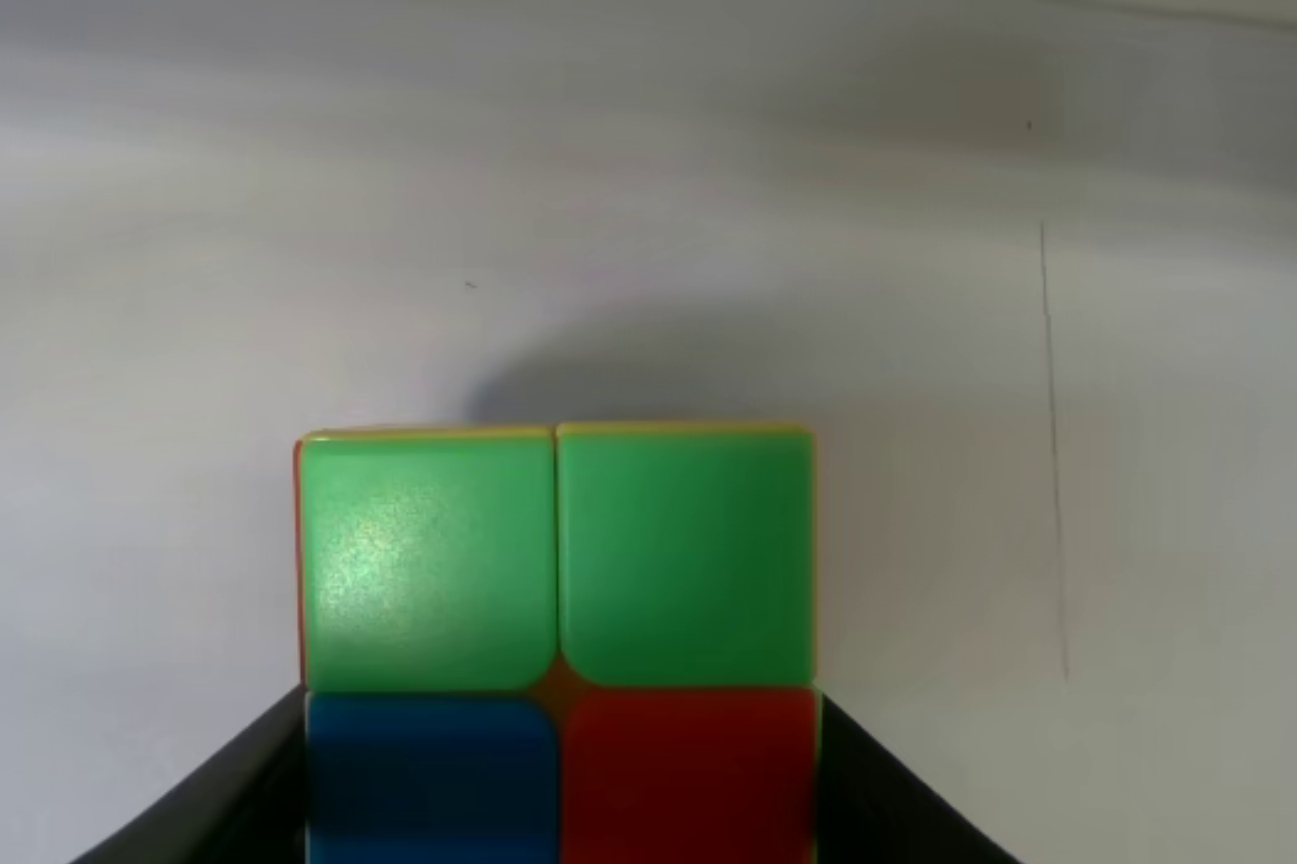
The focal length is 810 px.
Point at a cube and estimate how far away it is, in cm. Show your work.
Pixel: (690, 567)
Endpoints: (685, 424), (685, 685)
Apparent span = 685 − 424 = 261 px
Actual span ≈ 2.8 cm
Depth = focal length × actual span ÷ apparent span = 810 × 2.8 ÷ 261 = 8.7 cm
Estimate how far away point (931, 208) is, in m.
0.170
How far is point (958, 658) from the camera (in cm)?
14.9
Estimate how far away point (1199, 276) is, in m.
0.171
